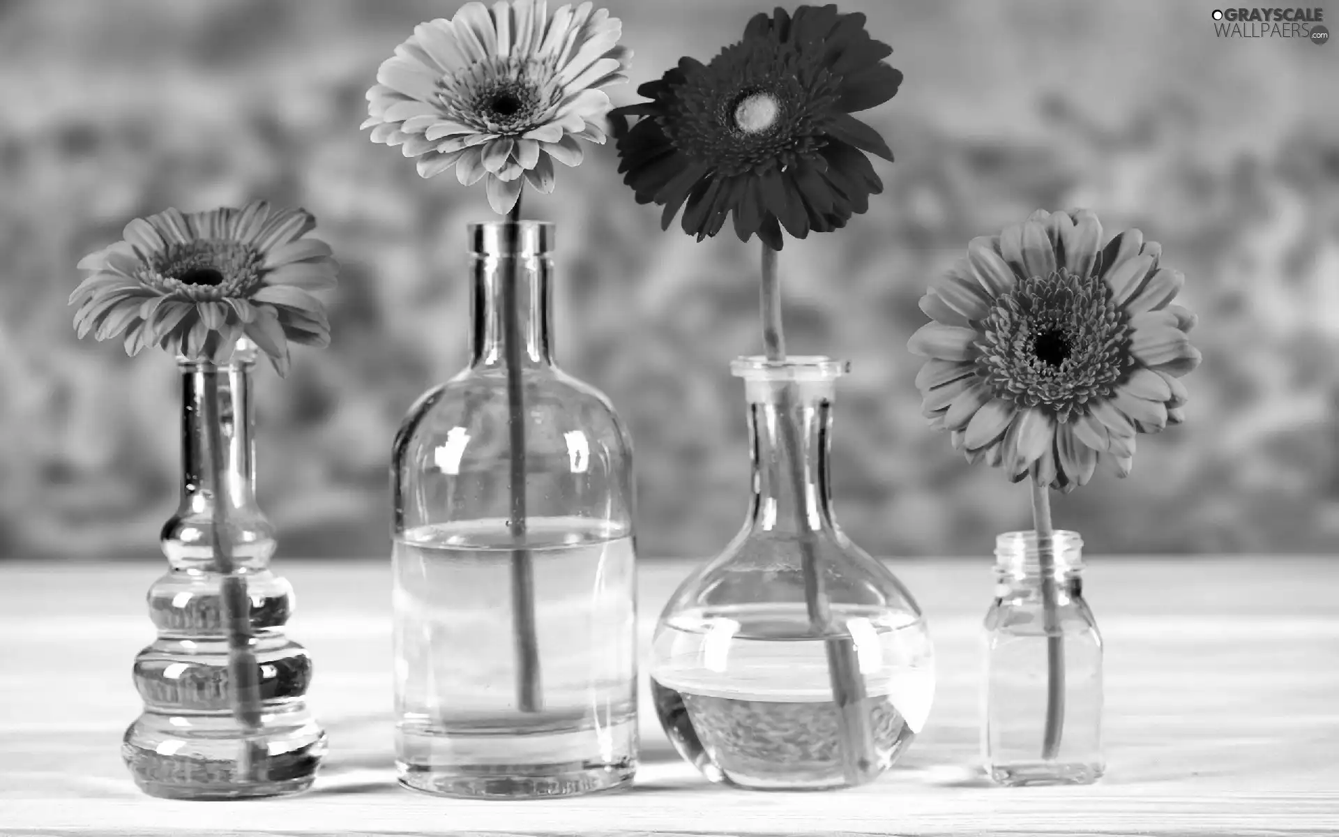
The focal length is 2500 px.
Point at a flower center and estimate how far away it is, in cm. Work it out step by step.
Position in the image: (1054, 343)
Edge pixels: (976, 365), (1128, 323)
Span in pixels = sqrt((1128 - 976)^2 + (365 - 323)^2) = 158 px
Actual span: about 5.4 cm
Depth = focal length * actual span / span in pixels = 2500 * 5.4 / 158 = 85.4 cm
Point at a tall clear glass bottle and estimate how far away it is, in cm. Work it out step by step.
Position in the image: (512, 559)
Edge pixels: (508, 225), (516, 796)
Span in pixels = sqrt((516 - 508)^2 + (796 - 225)^2) = 571 px
Actual span: about 20.8 cm
Depth = focal length * actual span / span in pixels = 2500 * 20.8 / 571 = 91.1 cm
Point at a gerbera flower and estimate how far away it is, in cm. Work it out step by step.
Position in the image: (1054, 349)
Edge pixels: (925, 407), (1180, 289)
Span in pixels = sqrt((1180 - 925)^2 + (407 - 289)^2) = 281 px
Actual span: about 9.7 cm
Depth = focal length * actual span / span in pixels = 2500 * 9.7 / 281 = 86.3 cm
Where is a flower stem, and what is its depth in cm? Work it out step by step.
Position in the image: (813, 573)
Edge pixels: (765, 244), (861, 782)
Span in pixels = sqrt((861 - 765)^2 + (782 - 244)^2) = 546 px
Actual span: about 19.5 cm
Depth = focal length * actual span / span in pixels = 2500 * 19.5 / 546 = 89.3 cm
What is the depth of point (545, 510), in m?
0.915
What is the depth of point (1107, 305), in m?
0.864
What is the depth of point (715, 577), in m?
0.911
